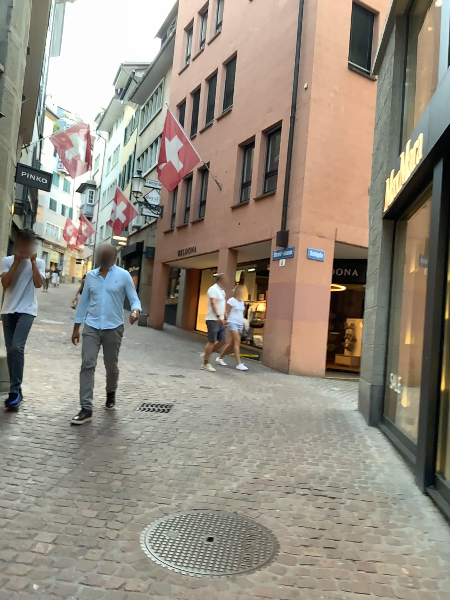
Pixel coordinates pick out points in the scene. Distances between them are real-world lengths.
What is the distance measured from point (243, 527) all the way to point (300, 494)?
68 cm

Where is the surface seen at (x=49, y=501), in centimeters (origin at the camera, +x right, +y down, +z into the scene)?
(-104, 124, 298)

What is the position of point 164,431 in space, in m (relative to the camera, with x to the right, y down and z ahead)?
(-0.56, 1.29, 4.68)

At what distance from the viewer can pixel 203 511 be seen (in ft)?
9.84

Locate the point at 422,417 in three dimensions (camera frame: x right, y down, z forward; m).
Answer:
(1.40, 0.87, 3.53)

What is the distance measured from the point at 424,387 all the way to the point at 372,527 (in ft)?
3.42

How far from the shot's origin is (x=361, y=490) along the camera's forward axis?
350cm

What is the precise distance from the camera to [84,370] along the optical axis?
15.5 feet

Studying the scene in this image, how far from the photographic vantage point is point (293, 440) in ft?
15.5

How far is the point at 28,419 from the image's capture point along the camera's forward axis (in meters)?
4.60

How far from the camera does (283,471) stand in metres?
3.83

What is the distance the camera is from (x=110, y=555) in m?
2.43

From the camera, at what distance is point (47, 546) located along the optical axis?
2471 millimetres

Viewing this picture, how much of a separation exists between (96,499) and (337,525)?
1.46m

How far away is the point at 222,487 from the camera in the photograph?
3402 millimetres
